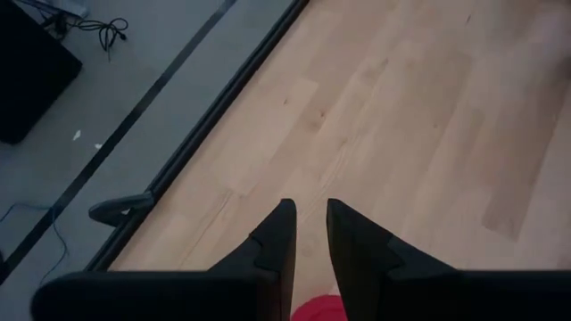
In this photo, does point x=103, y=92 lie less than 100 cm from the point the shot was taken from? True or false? False.
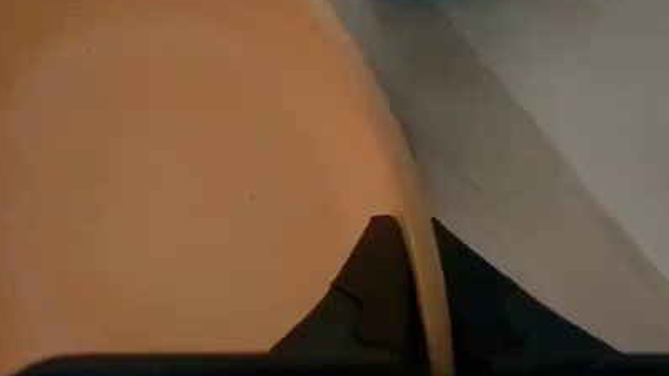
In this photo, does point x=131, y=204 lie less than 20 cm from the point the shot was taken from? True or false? True.
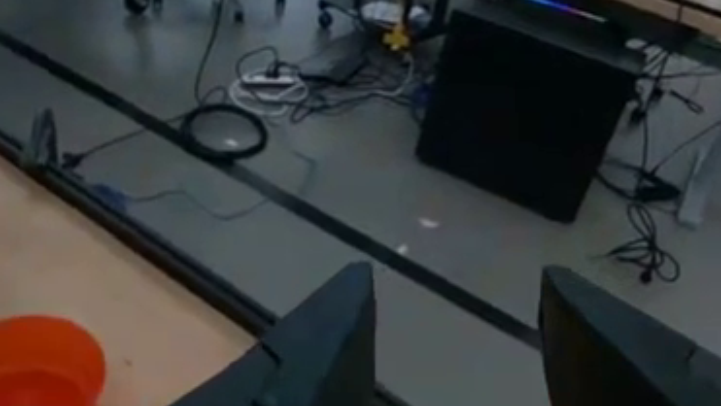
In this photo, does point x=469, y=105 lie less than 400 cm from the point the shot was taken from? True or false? True.
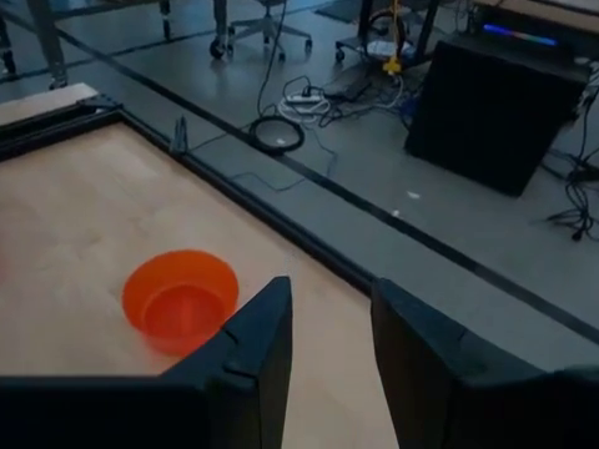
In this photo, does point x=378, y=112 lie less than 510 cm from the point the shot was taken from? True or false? True.
